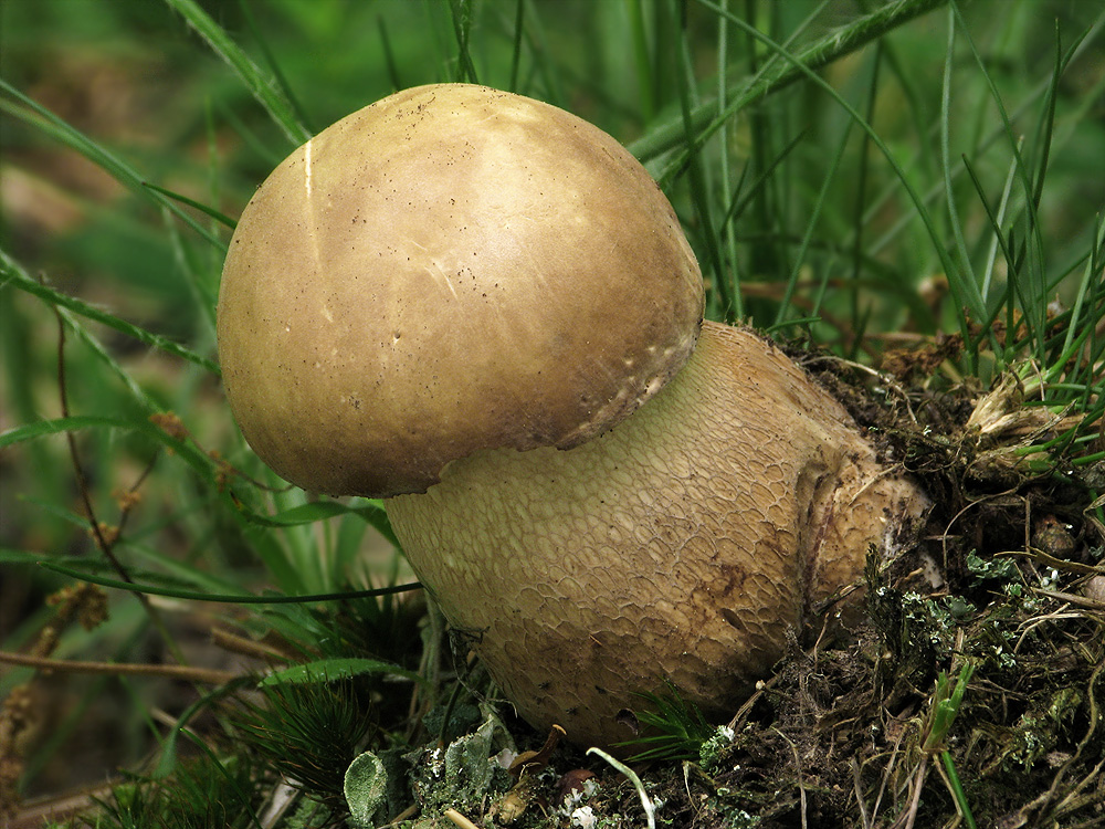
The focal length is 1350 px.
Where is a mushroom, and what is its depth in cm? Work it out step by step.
Pixel: (544, 405)
Edges: (284, 161), (787, 637)
Span in the image = √((787 − 284)² + (637 − 161)²) = 693 px
Physical span ≈ 9.7 cm
Depth = focal length × physical span / span in the image = 1350 × 9.7 / 693 = 18.9 cm
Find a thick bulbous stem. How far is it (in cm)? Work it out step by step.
Pixel: (658, 539)
Edges: (454, 623), (874, 455)
Span in the image = √((874 − 454)² + (623 − 455)²) = 452 px
Physical span ≈ 6.7 cm
Depth = focal length × physical span / span in the image = 1350 × 6.7 / 452 = 20.0 cm
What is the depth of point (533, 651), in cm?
20.1
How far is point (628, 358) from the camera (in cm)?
18.3
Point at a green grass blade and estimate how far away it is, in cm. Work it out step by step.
Pixel: (219, 596)
Edges: (37, 563), (418, 589)
Span in the image = √((418 − 37)² + (589 − 563)²) = 382 px
Physical span ≈ 5.8 cm
Depth = focal length × physical span / span in the image = 1350 × 5.8 / 382 = 20.5 cm
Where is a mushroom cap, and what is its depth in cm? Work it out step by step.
Pixel: (450, 290)
Edges: (221, 359), (679, 223)
Span in the image = √((679 − 221)² + (359 − 223)²) = 478 px
Physical span ≈ 6.4 cm
Depth = focal length × physical span / span in the image = 1350 × 6.4 / 478 = 18.1 cm
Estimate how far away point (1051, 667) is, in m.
0.188
